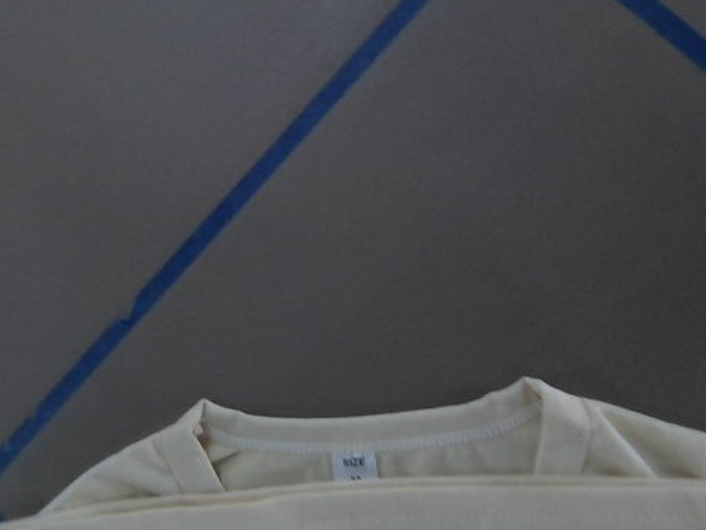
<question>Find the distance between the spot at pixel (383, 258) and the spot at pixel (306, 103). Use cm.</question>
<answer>8.2 cm</answer>
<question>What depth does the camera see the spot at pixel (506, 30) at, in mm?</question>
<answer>Somewhere near 311 mm.</answer>
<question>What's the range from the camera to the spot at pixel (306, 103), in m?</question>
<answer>It's 0.329 m away.</answer>
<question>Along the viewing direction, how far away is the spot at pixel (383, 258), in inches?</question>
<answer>Roughly 12.4 in.</answer>
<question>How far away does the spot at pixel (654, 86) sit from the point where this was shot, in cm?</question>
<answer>29.6 cm from the camera.</answer>
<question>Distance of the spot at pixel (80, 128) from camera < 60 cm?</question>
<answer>Yes</answer>
